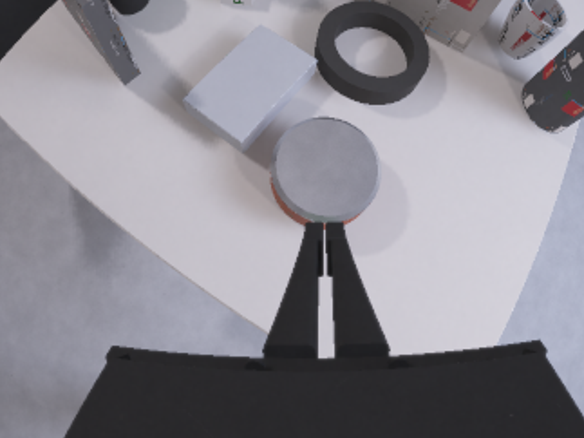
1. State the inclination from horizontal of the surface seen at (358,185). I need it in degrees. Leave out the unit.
0
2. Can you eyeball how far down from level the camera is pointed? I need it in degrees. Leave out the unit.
78
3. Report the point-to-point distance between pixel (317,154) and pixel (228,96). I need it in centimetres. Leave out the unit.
8.9
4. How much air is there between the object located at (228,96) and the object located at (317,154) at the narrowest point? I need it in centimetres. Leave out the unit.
2.3
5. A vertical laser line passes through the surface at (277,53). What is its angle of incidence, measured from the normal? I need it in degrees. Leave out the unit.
0
